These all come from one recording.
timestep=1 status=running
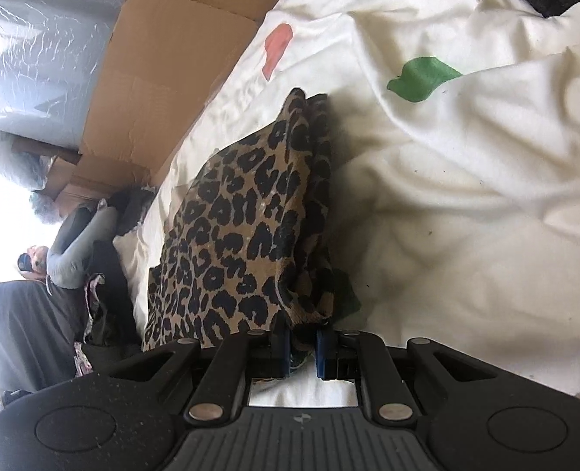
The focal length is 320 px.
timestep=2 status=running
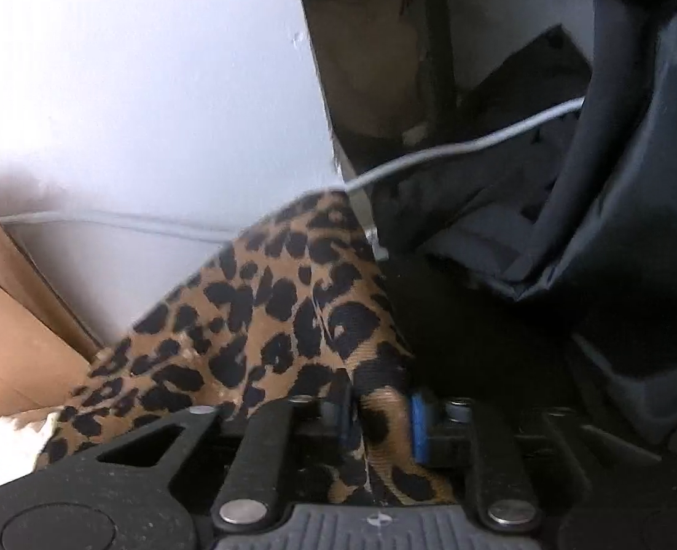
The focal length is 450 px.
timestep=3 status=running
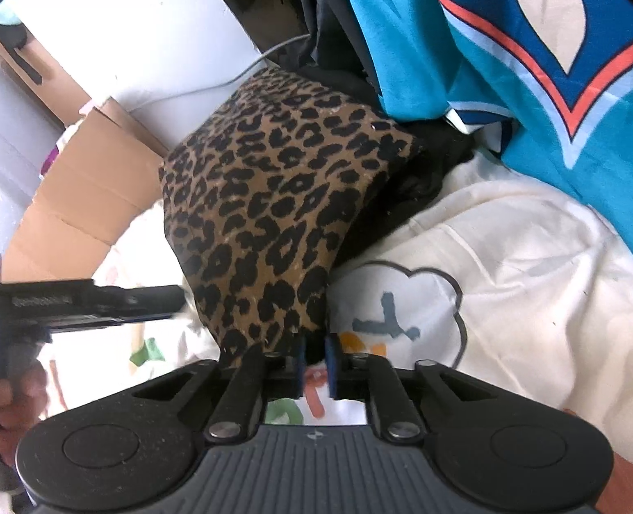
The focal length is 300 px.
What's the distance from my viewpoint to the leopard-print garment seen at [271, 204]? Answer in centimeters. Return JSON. {"value_cm": 21.4}
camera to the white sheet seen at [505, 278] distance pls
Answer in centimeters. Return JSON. {"value_cm": 16.4}
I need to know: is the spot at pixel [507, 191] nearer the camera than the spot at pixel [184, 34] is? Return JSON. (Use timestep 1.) {"value": true}
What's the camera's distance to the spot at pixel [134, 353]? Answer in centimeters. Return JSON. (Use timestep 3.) {"value_cm": 28.2}
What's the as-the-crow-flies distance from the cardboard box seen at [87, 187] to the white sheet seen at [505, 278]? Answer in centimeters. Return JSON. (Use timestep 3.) {"value_cm": 56.3}
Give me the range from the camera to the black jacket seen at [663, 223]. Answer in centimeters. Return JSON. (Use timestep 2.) {"value_cm": 12.7}
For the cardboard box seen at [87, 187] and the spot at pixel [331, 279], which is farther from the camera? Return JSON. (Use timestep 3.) {"value": "cardboard box seen at [87, 187]"}
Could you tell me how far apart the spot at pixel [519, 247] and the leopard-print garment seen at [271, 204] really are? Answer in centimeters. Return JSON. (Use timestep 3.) {"value_cm": 17.4}
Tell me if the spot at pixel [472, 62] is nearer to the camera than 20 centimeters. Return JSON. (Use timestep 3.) {"value": true}
